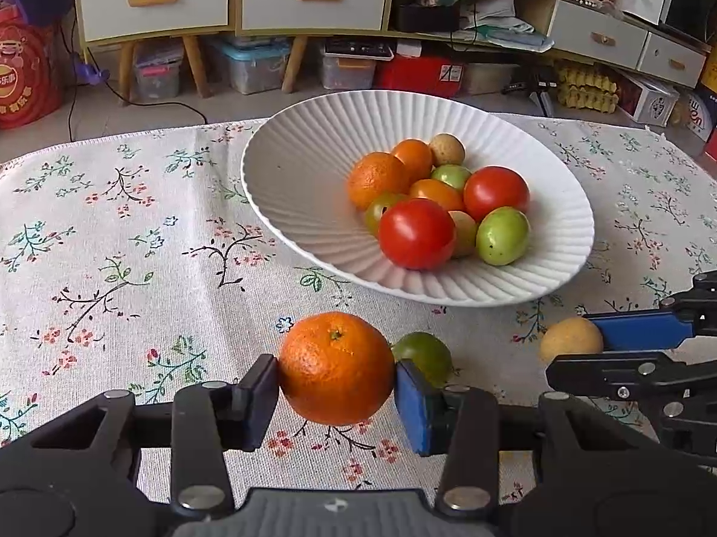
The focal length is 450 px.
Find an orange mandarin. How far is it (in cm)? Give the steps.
Location: (335, 368)
Endpoints: (336, 311), (336, 426)
Span in the image = 426 - 311 = 115 px
Actual span ≈ 3.8 cm
Depth = focal length · actual span / span in the image = 450 · 3.8 / 115 = 14.9 cm
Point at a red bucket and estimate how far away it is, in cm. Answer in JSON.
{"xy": [14, 73], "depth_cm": 86.2}
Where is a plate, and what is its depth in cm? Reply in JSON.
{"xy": [301, 152], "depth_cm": 27.5}
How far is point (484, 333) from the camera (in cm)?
22.1
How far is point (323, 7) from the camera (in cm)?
96.5
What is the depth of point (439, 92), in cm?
120.3
